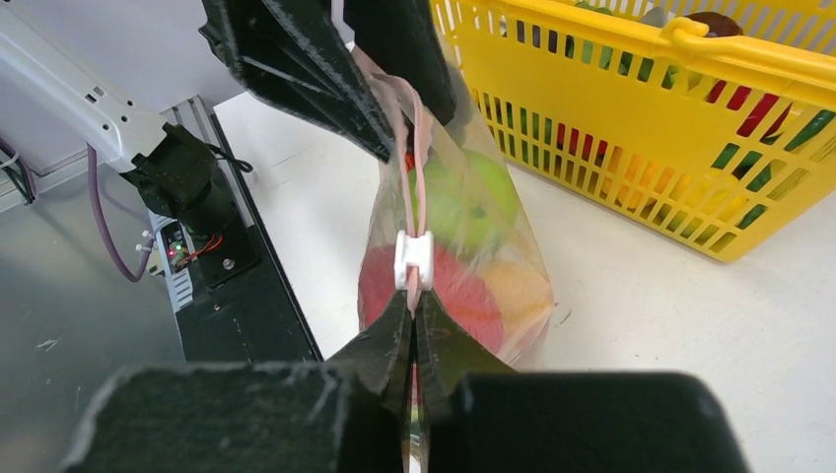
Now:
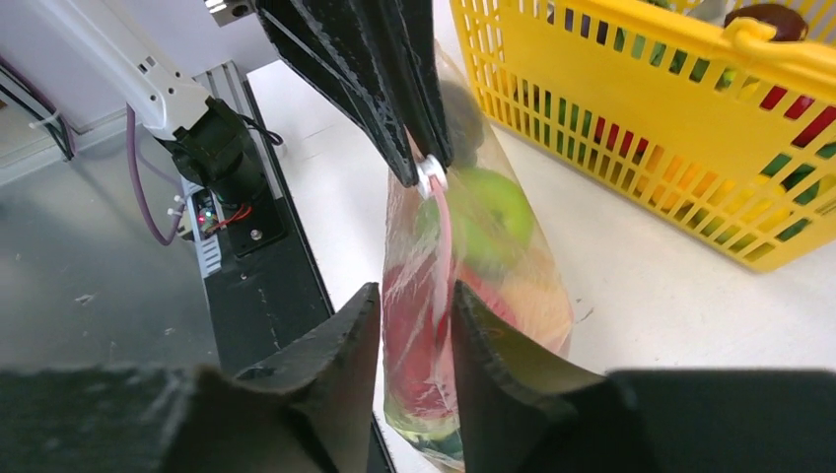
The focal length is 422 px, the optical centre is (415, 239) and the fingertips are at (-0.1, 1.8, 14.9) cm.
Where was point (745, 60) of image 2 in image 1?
[685, 56]
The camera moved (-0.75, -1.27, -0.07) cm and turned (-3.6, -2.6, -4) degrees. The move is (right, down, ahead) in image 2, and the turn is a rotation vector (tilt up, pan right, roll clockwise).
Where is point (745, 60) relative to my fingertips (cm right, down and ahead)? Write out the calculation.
Match in image 1: (685, 56)
Lens distortion: small
Without the rotation = (685, 56) rotated by (3.6, 2.6, 4) degrees = (735, 38)
Parallax in y = 38 - 60 = -22 px
Pixels from centre = 38 - 239 = -201 px
Depth = (focal length * move down - pixels from centre * move ahead) / parallax = (422 * (-1.27) - (-201) * (-0.07)) / (-22) = (-535.94 - 14.07) / (-22) = -550.01 / (-22) = 25.0 cm
Right of the camera: about 20.0 cm
Down from the camera: about -10.7 cm
Offset = (right, down, depth) - fingertips = (20.0, -10.7, 25.0) - (-0.1, 1.8, 14.9) = (20.1, -12.5, 10.1) cm
If I closed now, would that point be between the fingertips? no
